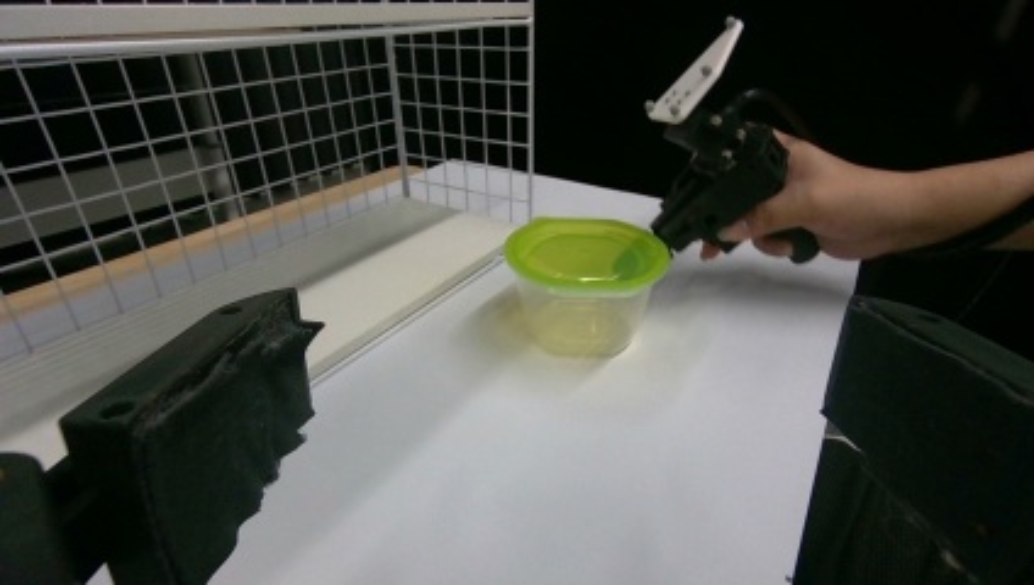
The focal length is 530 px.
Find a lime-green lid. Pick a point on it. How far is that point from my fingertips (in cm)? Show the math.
Where the fingertips would meet: at (562, 328), depth: about 11.4 cm
Lime-green lid: at (588, 259), depth: about 38.0 cm
Ahead = object depth - fingertip depth = 38.0 - 11.4 = 26.6 cm
Right of the fingertips: about 4.2 cm
Down from the fingertips: about -3.1 cm
Distance = sqrt(ahead^2 + right^2 + down^2) = sqrt(26.6^2 + 4.2^2 + (-3.1)^2) = 27.1 cm
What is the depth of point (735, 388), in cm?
31.8
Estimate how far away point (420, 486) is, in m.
0.253
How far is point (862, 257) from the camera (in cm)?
38.2
